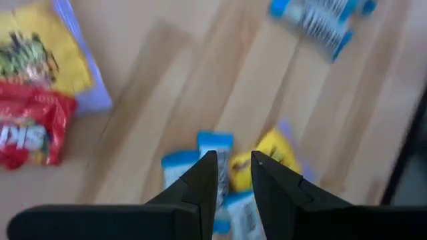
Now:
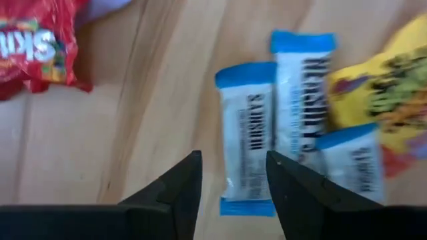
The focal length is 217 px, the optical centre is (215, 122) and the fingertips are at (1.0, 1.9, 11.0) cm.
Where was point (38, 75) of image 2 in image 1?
[24, 157]
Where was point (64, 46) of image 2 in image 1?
[53, 137]
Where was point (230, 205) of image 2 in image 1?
out of view
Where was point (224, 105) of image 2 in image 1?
[166, 178]
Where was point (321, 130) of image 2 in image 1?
[225, 192]
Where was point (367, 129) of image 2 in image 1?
[250, 192]
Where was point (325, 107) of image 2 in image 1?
[227, 178]
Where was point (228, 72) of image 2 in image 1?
[170, 156]
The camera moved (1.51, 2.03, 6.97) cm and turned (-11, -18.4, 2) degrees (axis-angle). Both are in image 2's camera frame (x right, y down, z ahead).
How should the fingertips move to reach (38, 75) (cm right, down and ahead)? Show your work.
Same point in image 1: (24, 157)
Lens distortion: small
Corrected for the turn = (24, 157) rotated by (11, 18.4, -2) degrees = (125, 116)
Disparity in x = 125 − 38 = 87 px
Pixels from centre = 125 − 215 = -90 px
Depth = (focal length × move right − pixels from centre × move ahead) ÷ disparity = (217 × 1.51 − (-90) × 6.97) ÷ 87 = (327.67 − (-627.3)) ÷ 87 = 954.97 ÷ 87 = 11.0 cm
Right of the camera = (x − centre x) × depth ÷ focal length = (38 − 215) × 11.0 ÷ 217 = -9.0 cm
Down from the camera = (y − centre y) × depth ÷ focal length = (75 − 122) × 11.0 ÷ 217 = -2.4 cm
Offset = (right, down, depth) − fingertips = (-9.0, -2.4, 11.0) − (1.0, 1.9, 11.0) = (-10.0, -4.3, 0.0) cm
Between the fingers? no
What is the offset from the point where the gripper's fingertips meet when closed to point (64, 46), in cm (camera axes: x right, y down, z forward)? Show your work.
Same point in image 1: (53, 137)
Lens distortion: small
Corrected for the turn = (53, 137) rotated by (11, 18.4, -2) degrees = (143, 99)
Disparity in x = 143 − 64 = 79 px
Pixels from centre = 143 − 215 = -72 px
Depth = (focal length × move right − pixels from centre × move ahead) ÷ disparity = (217 × 1.51 − (-72) × 6.97) ÷ 79 = (327.67 − (-501.84)) ÷ 79 = 829.51 ÷ 79 = 10.5 cm
Right of the camera = (x − centre x) × depth ÷ focal length = (64 − 215) × 10.5 ÷ 217 = -7.3 cm
Down from the camera = (y − centre y) × depth ÷ focal length = (46 − 122) × 10.5 ÷ 217 = -3.7 cm
Offset = (right, down, depth) − fingertips = (-7.3, -3.7, 10.5) − (1.0, 1.9, 11.0) = (-8.3, -5.6, -0.5) cm
Between the fingers? no
